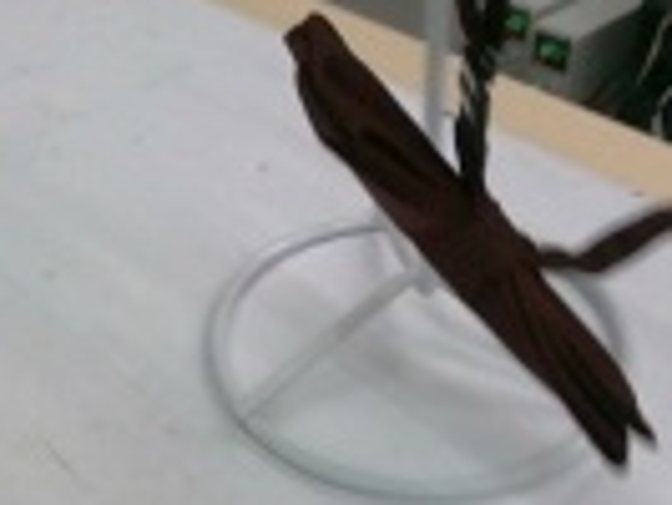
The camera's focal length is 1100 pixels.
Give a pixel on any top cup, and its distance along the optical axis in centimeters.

not in this picture

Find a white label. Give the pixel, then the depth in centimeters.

no white label in view

What's the distance to the spot at [346, 350] from the camera position? Answer in centimeters. Number only.

35.5

Let me know the depth of the spot at [588, 462]. Answer in centimeters. Number only.

32.1

